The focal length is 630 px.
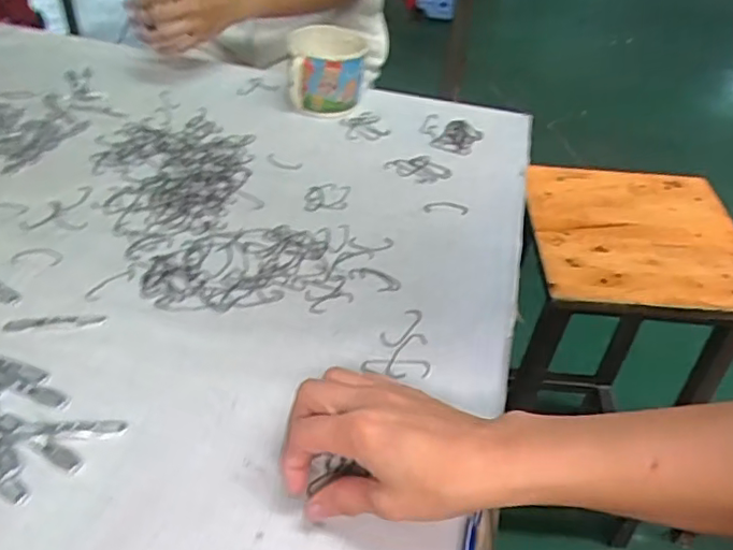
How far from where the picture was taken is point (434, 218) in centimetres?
60.5

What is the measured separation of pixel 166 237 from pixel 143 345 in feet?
0.417

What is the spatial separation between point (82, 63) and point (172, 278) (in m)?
0.416

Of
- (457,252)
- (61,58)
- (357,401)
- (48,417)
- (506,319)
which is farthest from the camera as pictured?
(61,58)

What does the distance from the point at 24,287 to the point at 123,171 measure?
6.74 inches

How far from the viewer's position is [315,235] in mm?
565

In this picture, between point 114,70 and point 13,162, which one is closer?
point 13,162

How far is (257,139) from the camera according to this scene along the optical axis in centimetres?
68.3

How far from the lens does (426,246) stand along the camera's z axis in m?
0.569

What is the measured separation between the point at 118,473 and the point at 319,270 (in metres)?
0.223

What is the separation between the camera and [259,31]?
3.045 feet

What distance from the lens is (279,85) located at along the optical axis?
765mm

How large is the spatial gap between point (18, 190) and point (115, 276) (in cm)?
15.9

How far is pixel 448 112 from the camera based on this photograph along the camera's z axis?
75.9 cm

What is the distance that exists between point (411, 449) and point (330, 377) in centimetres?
7.9

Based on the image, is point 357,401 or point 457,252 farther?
point 457,252

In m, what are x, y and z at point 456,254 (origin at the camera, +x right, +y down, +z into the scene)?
(0.080, -0.019, 0.563)

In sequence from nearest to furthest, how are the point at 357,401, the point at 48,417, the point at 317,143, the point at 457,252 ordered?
the point at 357,401, the point at 48,417, the point at 457,252, the point at 317,143

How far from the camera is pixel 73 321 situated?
1.545 ft

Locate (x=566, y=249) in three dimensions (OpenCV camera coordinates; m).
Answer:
(0.272, -0.034, 0.854)

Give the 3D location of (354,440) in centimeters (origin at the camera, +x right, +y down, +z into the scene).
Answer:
(-0.6, 8.5, 32.3)

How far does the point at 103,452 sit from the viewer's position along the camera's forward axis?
15.53 inches
